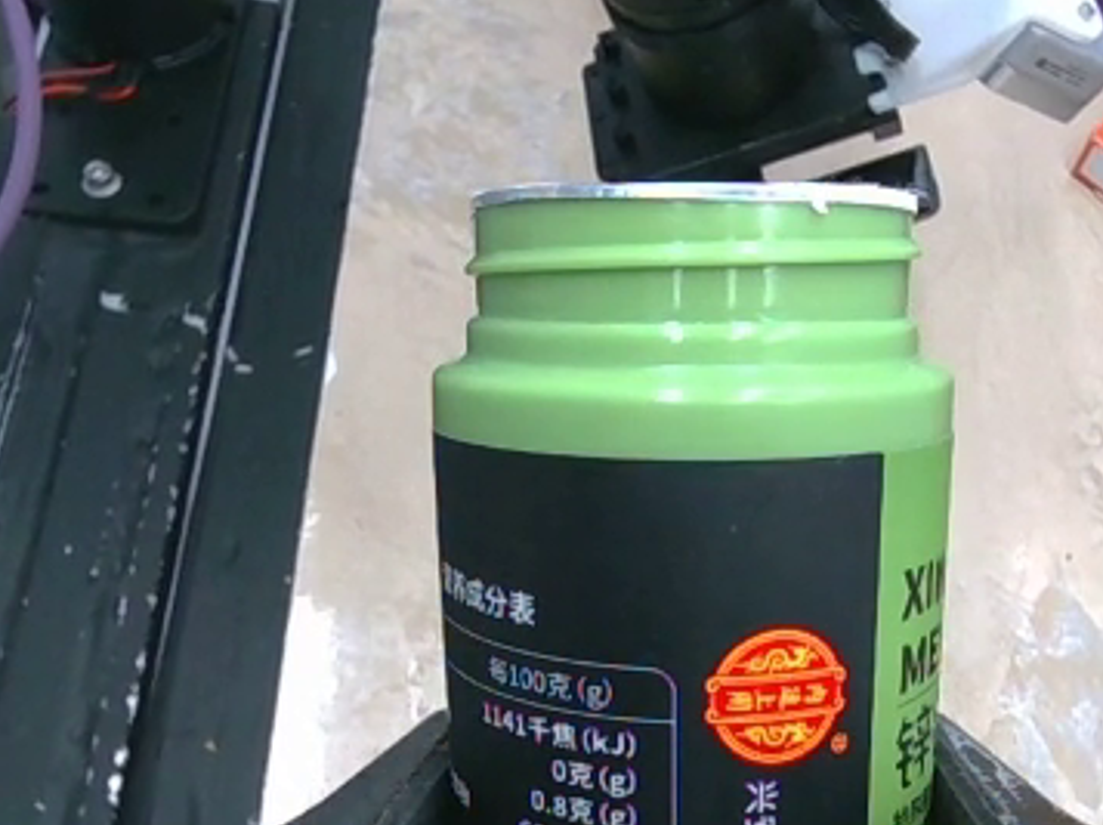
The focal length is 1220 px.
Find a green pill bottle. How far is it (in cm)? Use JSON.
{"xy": [693, 418], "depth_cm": 9.4}
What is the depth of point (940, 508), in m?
0.11
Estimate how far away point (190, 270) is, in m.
0.44
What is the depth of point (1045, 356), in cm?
48.8
